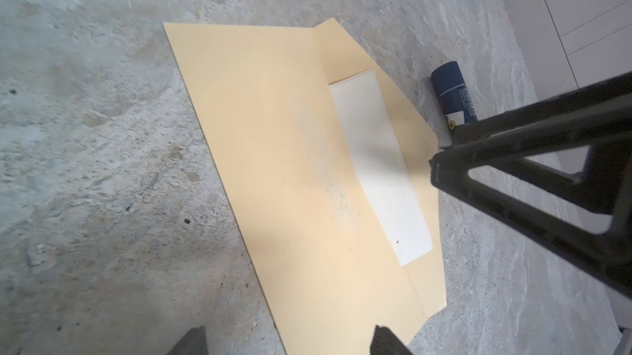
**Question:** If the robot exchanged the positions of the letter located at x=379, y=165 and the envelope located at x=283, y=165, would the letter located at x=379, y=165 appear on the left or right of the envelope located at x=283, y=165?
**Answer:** left

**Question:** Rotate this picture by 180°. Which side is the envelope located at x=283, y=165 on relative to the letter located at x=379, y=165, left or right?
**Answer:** right

